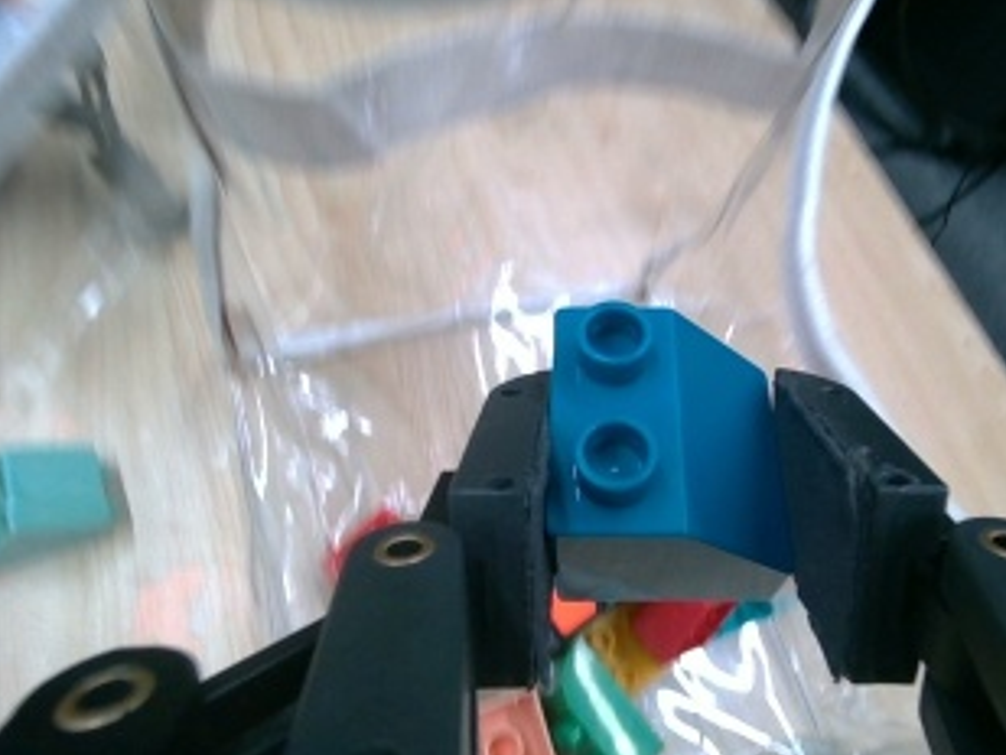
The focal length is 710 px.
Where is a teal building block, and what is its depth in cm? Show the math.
Location: (37, 496)
Opposite edges: (19, 450), (41, 548)
Size in pixels = sqrt((41 - 19)**2 + (548 - 450)**2) = 100 px
Physical size ~ 3.4 cm
Depth = focal length * physical size / size in pixels = 710 * 3.4 / 100 = 24.1 cm
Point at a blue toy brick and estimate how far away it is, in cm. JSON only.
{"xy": [669, 525], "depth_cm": 7.2}
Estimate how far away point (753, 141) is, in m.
0.451
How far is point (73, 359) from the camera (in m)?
0.281
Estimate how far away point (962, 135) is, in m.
1.539
